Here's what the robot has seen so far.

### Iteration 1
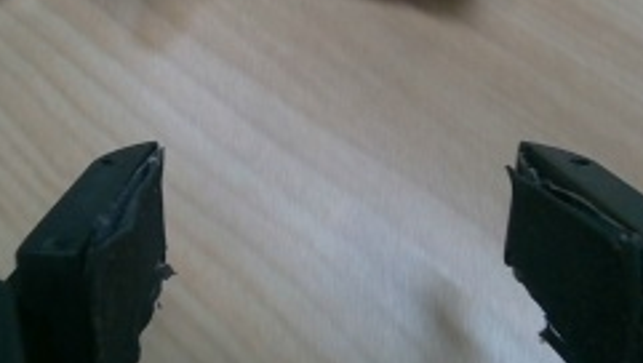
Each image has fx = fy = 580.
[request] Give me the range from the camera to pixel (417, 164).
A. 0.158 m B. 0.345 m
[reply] A

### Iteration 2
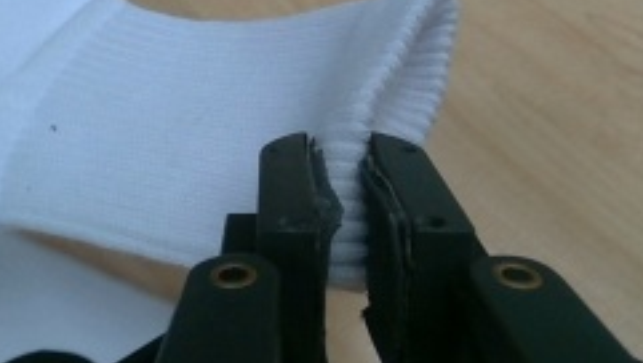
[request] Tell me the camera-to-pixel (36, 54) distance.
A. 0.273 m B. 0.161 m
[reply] B
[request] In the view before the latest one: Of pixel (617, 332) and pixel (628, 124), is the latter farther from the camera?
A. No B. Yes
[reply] B
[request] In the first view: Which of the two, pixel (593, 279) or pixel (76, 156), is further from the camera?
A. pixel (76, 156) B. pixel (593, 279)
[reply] A
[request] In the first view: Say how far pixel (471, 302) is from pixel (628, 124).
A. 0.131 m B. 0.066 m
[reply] B
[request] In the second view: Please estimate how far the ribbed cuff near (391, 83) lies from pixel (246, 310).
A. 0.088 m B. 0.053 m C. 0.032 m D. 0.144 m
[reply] A
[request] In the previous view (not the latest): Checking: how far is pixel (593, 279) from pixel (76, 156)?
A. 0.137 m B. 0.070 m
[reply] A
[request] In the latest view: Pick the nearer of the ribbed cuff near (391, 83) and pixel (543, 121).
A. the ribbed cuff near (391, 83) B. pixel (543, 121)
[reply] A
